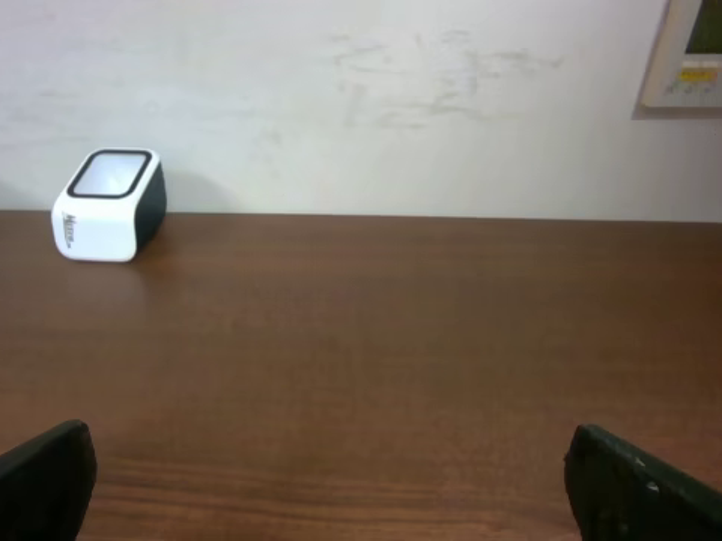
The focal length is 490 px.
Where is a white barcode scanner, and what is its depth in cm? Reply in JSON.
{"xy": [110, 203], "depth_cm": 49.7}
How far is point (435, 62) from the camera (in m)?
0.539
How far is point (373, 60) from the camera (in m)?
0.540
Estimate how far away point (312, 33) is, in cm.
52.8
